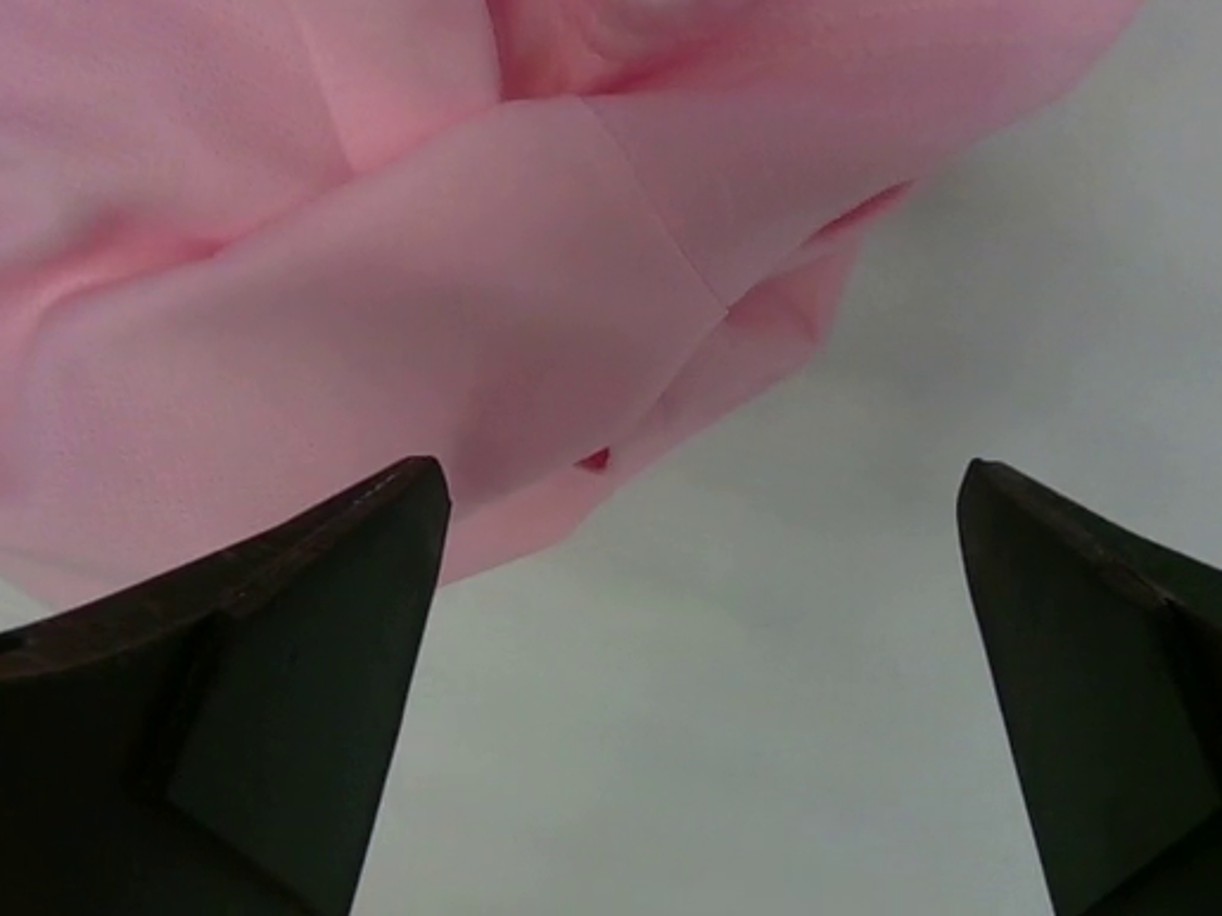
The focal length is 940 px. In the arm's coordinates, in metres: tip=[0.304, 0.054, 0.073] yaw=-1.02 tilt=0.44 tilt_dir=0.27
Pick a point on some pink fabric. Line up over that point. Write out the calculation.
Pink fabric: pixel (466, 124)
Where the gripper would land: (663, 308)
Gap right in the image ≈ -0.032 m
Gap up in the image ≈ 0.053 m
Image right, in the arm's axes = (cos(yaw), sin(yaw)) = (cos(-1.02), sin(-1.02)) = (0.523, -0.852)
Image up, in the arm's axes = (-sin(yaw), cos(yaw)) = (0.852, 0.523)
Move = gap right × image right + gap up × image up = -0.032 × (0.523, -0.852) + 0.053 × (0.852, 0.523) = (0.028, 0.055) m
Target = tip + move = (0.304, 0.054) + (0.028, 0.055) = (0.332, 0.109) m
Distance to move = √(0.028² + 0.055²) = 0.062 m
Lined up before moving (within 0.02 m)? 0.062 ≥ 0.02, so no
